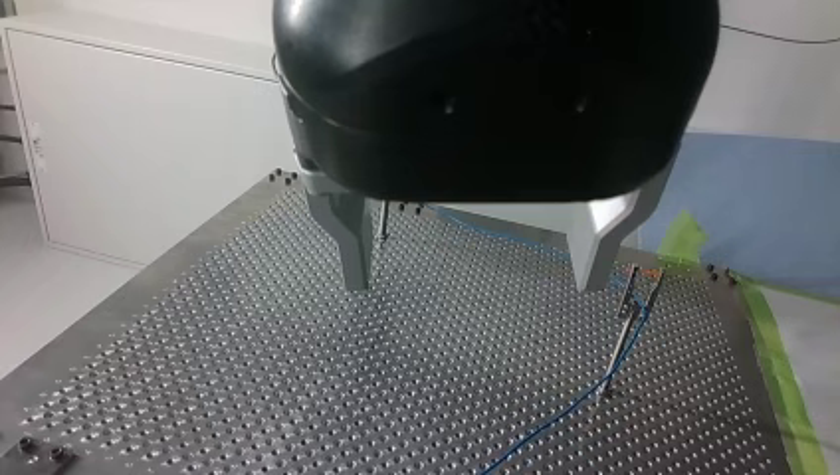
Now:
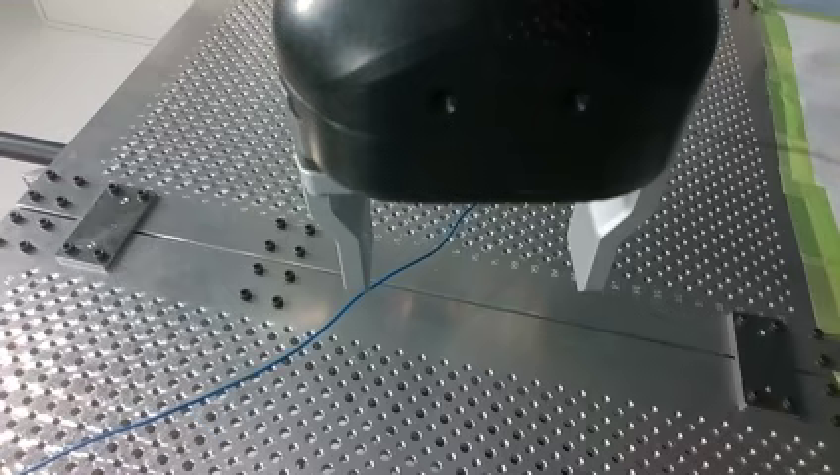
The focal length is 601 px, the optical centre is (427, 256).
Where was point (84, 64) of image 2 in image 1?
[74, 285]
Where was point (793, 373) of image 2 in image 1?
out of view
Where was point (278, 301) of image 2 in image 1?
out of view
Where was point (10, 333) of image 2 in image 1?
out of view
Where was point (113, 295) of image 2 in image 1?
out of view
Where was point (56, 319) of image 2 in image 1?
out of view
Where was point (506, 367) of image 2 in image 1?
out of view
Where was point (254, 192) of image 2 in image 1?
[189, 458]
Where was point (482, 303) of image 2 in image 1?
out of view
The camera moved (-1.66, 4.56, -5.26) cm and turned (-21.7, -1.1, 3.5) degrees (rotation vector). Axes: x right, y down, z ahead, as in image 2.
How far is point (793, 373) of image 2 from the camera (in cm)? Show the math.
In image 1: out of view, so can't triangulate
Estimated depth ≈ 53.9 cm
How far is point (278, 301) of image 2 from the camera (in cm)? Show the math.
In image 1: out of view, so can't triangulate
Estimated depth ≈ 53.9 cm
